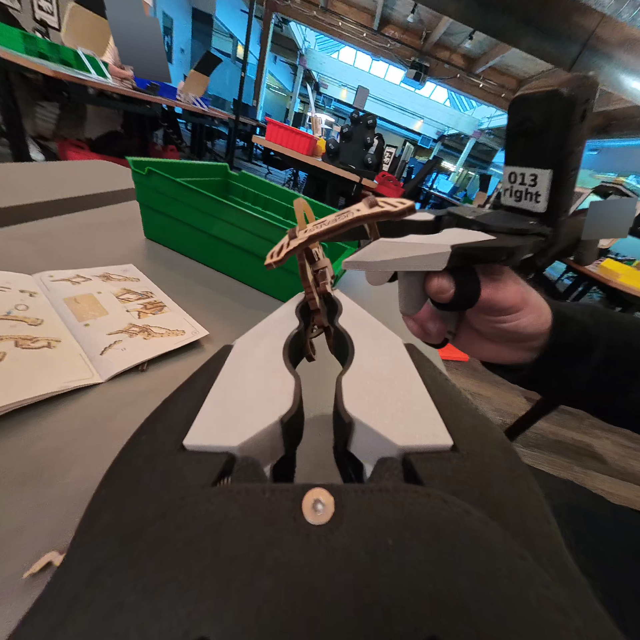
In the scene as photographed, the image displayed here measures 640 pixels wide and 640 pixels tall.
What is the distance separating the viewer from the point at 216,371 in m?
0.08

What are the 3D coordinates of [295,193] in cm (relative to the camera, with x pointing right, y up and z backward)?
(-4.5, 23.2, -49.3)

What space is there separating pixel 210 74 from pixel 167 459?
3932mm

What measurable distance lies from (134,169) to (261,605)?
17.18 inches

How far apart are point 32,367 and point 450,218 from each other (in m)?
0.32

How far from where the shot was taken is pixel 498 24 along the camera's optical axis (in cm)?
296.5

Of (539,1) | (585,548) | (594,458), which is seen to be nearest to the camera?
(585,548)

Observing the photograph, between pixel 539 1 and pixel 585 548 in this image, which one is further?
pixel 539 1

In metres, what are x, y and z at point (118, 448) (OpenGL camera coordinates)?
(-0.129, -0.082, -0.171)

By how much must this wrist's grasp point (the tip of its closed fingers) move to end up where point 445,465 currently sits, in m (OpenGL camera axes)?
(0.028, -0.047, 0.092)

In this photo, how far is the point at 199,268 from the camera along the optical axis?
1.225 feet

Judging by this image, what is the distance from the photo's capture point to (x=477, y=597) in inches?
1.55

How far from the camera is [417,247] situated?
15.9 cm

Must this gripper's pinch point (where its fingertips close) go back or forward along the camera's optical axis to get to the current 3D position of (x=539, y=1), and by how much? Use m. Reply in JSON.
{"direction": "forward", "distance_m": 2.631}

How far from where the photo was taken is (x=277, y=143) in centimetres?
151.3

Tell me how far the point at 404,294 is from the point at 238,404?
0.14m

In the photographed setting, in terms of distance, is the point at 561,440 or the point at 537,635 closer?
the point at 537,635

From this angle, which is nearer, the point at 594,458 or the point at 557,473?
the point at 557,473

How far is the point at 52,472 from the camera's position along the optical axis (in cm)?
15.2

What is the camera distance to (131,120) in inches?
95.84

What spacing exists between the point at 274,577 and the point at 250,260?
0.34 m

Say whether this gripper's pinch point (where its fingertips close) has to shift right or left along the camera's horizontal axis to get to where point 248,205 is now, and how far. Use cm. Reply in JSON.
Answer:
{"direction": "left", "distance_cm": 13.9}

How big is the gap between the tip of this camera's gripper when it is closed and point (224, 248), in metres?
0.25

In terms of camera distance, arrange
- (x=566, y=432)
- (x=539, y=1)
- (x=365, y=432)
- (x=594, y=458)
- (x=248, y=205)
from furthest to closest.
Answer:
(x=539, y=1) → (x=566, y=432) → (x=594, y=458) → (x=248, y=205) → (x=365, y=432)

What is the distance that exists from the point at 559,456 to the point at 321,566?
6.170ft

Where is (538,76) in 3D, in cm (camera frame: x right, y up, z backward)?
(388.5, 434.2, -478.2)

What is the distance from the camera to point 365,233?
204 mm
